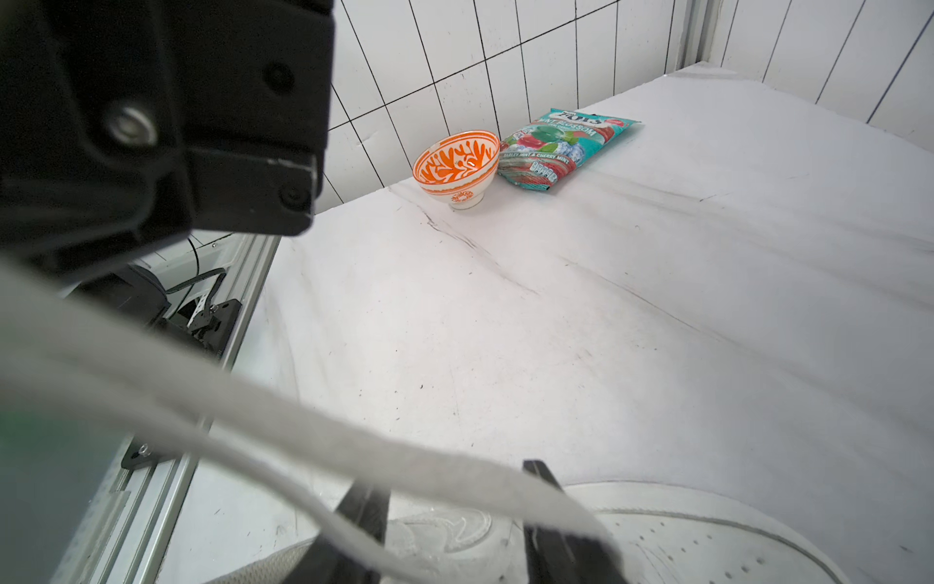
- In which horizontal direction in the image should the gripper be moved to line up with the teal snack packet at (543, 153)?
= right
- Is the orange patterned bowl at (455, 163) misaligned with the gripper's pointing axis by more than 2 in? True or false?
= false
